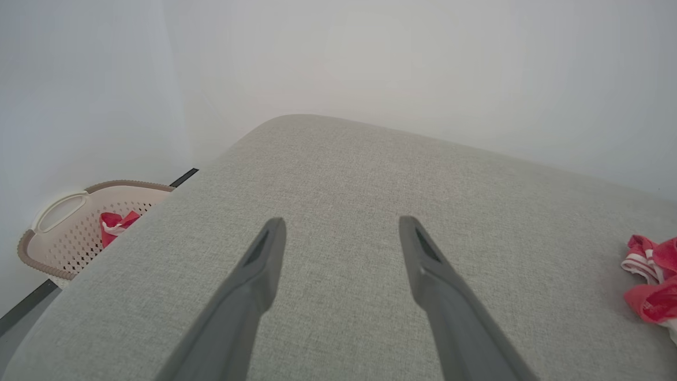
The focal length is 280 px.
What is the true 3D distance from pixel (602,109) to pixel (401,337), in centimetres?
about 55.9 centimetres
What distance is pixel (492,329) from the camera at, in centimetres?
about 6.2 centimetres
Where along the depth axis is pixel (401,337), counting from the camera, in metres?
about 0.210 metres
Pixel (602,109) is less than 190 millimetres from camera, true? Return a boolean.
false
